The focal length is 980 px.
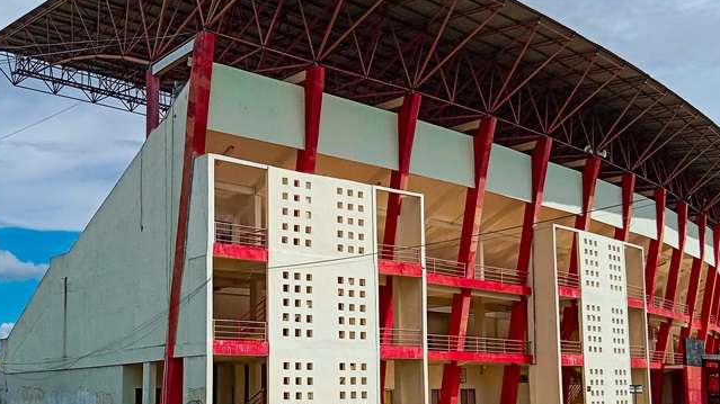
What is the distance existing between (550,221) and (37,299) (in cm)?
2849

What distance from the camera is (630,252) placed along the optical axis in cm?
6127

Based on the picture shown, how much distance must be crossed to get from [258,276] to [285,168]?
16.4ft

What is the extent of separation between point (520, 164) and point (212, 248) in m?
22.2

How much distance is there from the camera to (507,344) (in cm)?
5234

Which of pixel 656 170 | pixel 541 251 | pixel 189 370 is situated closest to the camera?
pixel 189 370

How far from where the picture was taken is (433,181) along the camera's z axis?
162 ft

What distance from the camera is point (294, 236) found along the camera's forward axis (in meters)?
38.4

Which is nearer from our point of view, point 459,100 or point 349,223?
point 349,223

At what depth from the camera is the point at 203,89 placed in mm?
37800

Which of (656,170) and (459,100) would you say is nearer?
(459,100)

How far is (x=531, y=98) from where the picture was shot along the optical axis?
52.6m

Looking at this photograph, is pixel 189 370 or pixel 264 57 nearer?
pixel 189 370

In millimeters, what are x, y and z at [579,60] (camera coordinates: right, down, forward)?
(11295, -7308, 50637)

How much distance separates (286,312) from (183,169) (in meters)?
6.88

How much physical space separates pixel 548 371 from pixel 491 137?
12464mm

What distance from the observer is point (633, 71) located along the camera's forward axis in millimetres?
52383

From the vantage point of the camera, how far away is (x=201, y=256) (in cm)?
3630

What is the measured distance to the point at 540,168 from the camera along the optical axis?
5323 centimetres

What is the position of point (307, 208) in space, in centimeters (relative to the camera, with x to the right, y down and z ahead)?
(-211, 27, 3901)

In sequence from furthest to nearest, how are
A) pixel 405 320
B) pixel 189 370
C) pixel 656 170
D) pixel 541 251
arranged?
pixel 656 170, pixel 541 251, pixel 405 320, pixel 189 370

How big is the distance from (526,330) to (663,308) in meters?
16.9

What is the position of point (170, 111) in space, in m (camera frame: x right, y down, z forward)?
(-7.73, -3.68, 39.84)
